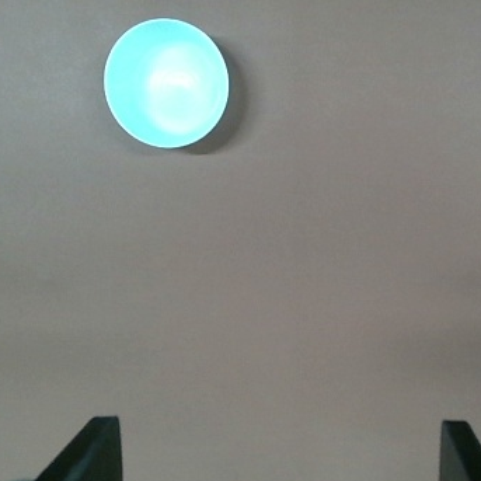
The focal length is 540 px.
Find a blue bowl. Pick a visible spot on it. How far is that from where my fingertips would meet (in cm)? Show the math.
Where the fingertips would meet: at (286, 432), depth ≈ 16.4 cm
Blue bowl: at (166, 84), depth ≈ 55.1 cm
Ahead = object depth - fingertip depth = 55.1 - 16.4 = 38.7 cm
Right of the fingertips ≈ -14.8 cm
Down from the fingertips ≈ -21.3 cm
Distance = √(ahead² + right² + down²) = √(38.7² + (-14.8)² + (-21.3)²) = 46.6 cm
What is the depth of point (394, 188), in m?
0.57
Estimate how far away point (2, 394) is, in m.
0.62
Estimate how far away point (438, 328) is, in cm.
59.0
